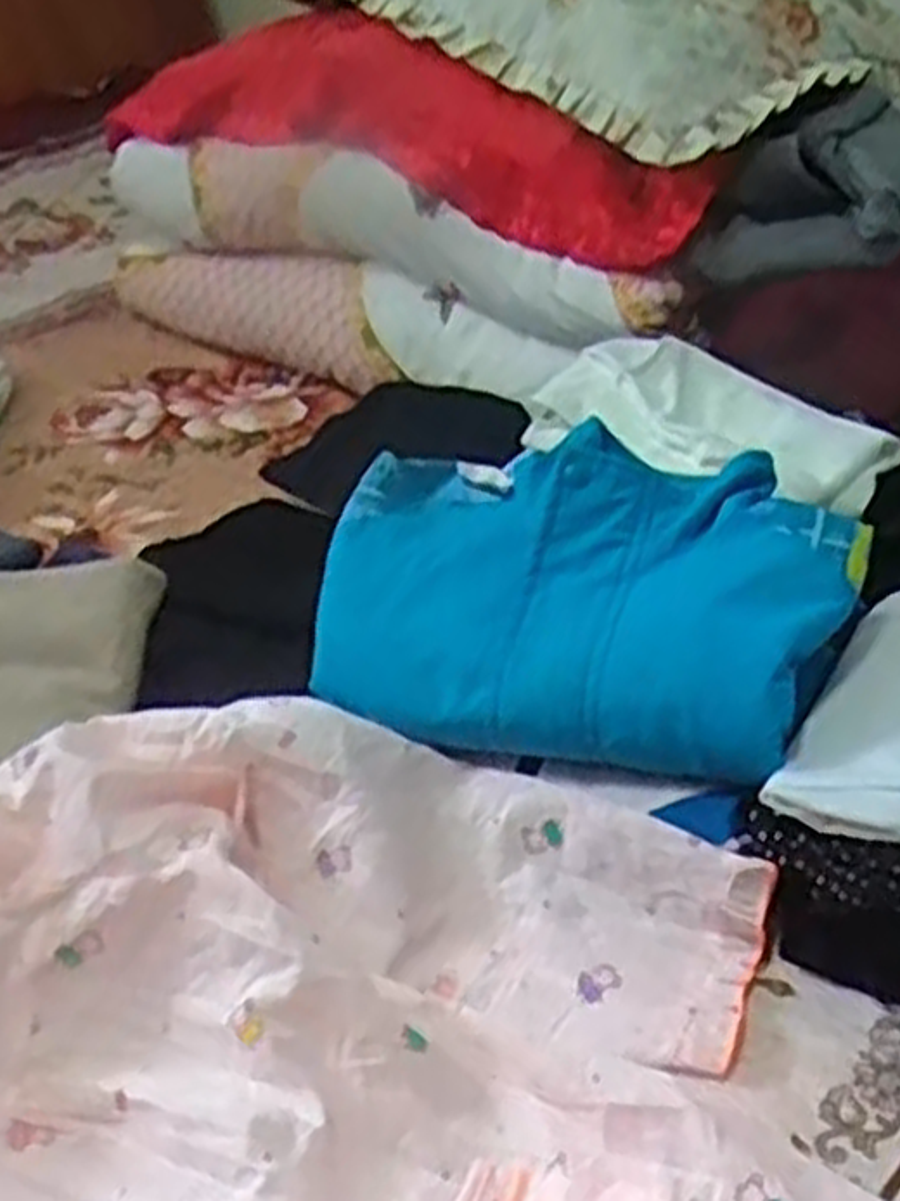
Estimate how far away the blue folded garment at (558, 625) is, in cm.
75.5
